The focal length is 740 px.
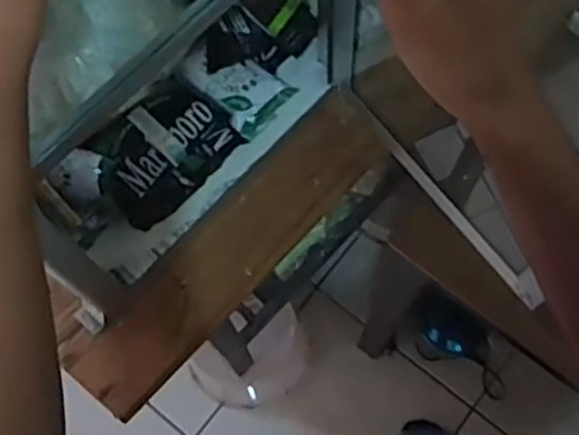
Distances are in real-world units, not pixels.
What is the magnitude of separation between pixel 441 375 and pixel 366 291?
8.78 inches

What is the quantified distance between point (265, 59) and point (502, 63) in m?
0.462

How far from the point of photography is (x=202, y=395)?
1458mm

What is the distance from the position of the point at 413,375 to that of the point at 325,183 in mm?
831

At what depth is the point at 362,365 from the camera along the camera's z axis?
1.488 meters

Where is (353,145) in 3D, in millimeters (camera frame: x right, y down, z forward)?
(65, -74, 760)

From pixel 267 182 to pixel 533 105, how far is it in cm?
46.3

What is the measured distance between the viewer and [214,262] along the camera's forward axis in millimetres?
733

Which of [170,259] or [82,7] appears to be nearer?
[82,7]

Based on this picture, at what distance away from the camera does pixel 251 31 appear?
0.703 m

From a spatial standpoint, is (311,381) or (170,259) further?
(311,381)

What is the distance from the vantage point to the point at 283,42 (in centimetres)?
70.3

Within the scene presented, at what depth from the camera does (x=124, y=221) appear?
687mm

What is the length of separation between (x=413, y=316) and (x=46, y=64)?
100.7 centimetres

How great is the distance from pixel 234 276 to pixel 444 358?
84.6 centimetres

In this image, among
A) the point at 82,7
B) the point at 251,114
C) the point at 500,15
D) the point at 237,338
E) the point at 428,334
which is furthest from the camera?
the point at 428,334

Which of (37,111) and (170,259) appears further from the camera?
(170,259)

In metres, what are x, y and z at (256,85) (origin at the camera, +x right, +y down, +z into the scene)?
(-0.032, -0.129, 0.726)

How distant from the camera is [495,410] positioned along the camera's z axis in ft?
4.752

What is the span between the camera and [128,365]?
703 millimetres

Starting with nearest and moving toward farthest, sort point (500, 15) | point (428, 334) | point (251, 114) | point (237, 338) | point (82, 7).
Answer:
point (500, 15) → point (82, 7) → point (251, 114) → point (237, 338) → point (428, 334)

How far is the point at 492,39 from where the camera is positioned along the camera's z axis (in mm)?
288

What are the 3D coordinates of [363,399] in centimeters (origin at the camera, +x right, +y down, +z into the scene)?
(14.8, 36.4, 148.5)
